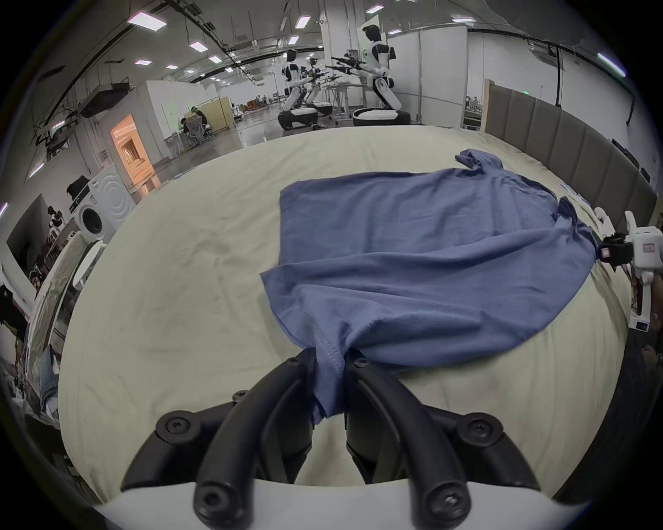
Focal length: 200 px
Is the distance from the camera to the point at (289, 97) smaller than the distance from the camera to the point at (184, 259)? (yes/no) no
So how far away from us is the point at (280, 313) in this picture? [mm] 176
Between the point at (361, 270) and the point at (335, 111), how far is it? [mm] 5234
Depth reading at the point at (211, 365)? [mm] 153
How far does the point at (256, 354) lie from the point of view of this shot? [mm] 158
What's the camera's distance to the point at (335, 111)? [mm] 3814
